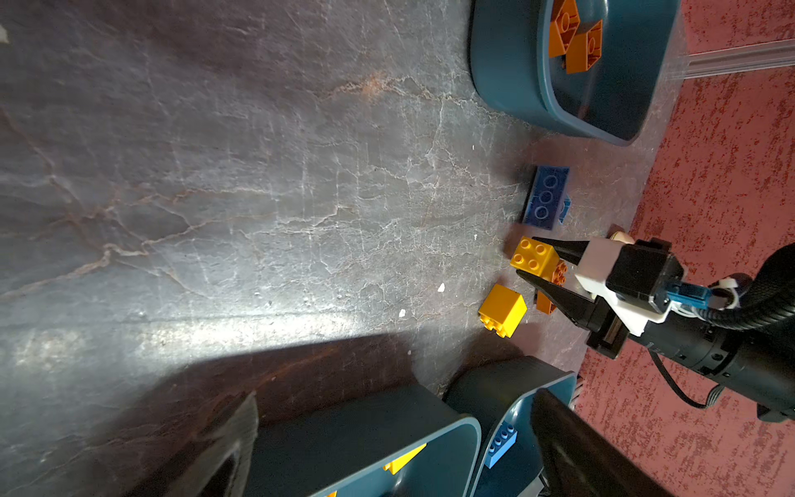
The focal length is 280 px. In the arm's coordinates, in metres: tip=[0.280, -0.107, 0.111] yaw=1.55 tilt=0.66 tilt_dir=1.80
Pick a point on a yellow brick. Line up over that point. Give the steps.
Yellow brick: at (503, 307)
Where the gripper would land: (289, 291)
Offset right in the image ~ 0.213 m
Offset up in the image ~ -0.075 m
Image right, in the arm's axes = (cos(yaw), sin(yaw)) = (cos(1.55), sin(1.55)) = (0.021, 1.000)
Image up, in the arm's axes = (-sin(yaw), cos(yaw)) = (-1.000, 0.021)
Move = offset right * image right + offset up * image up = 0.213 * (0.021, 1.000) + (-0.075) * (-1.000, 0.021) = (0.079, 0.211) m
Target = tip + move = (0.280, -0.107) + (0.079, 0.211) = (0.359, 0.104) m
Distance to move = sqrt(0.079**2 + 0.211**2) = 0.225 m
Lined up already (within 0.02 m)? 0.225 >= 0.02, so no
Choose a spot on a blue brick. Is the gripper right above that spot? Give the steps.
Blue brick: at (503, 440)
Where the gripper would land: (289, 291)
Offset right in the image ~ 0.252 m
Offset up in the image ~ -0.281 m
Image right, in the arm's axes = (cos(yaw), sin(yaw)) = (cos(1.55), sin(1.55)) = (0.021, 1.000)
Image up, in the arm's axes = (-sin(yaw), cos(yaw)) = (-1.000, 0.021)
Move = offset right * image right + offset up * image up = 0.252 * (0.021, 1.000) + (-0.281) * (-1.000, 0.021) = (0.286, 0.246) m
Target = tip + move = (0.280, -0.107) + (0.286, 0.246) = (0.566, 0.139) m
Distance to move = sqrt(0.286**2 + 0.246**2) = 0.377 m
Lined up (within 0.02 m)? 0.377 >= 0.02, so no
